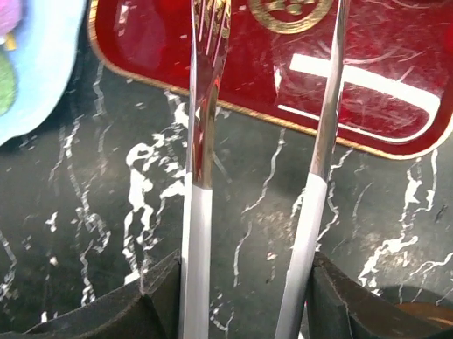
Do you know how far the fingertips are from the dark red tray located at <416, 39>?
18.0 centimetres
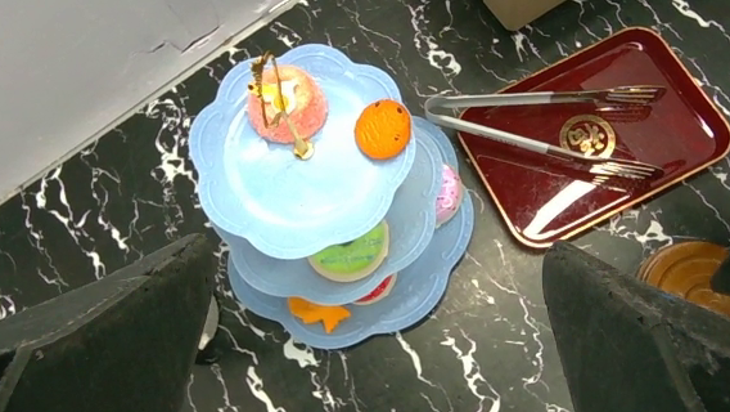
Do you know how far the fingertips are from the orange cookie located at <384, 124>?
24.5 centimetres
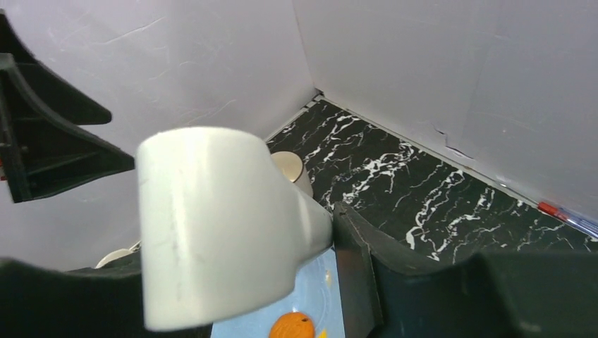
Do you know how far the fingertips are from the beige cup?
40.3 centimetres
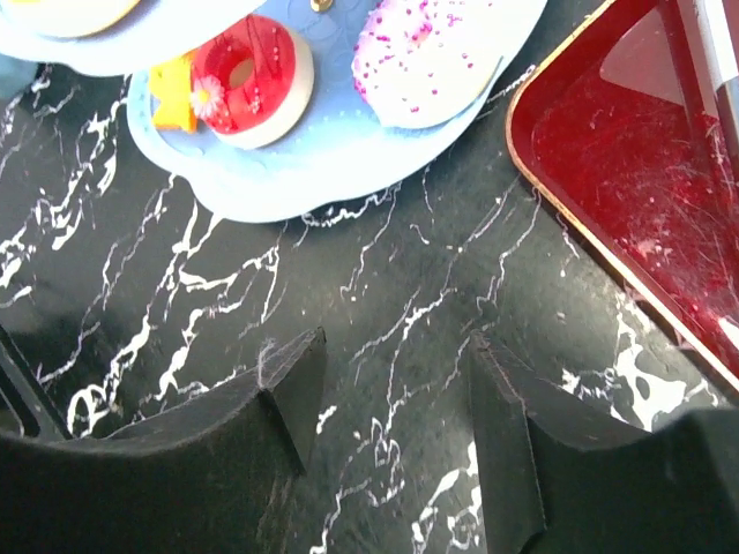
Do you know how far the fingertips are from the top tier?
13.2 centimetres
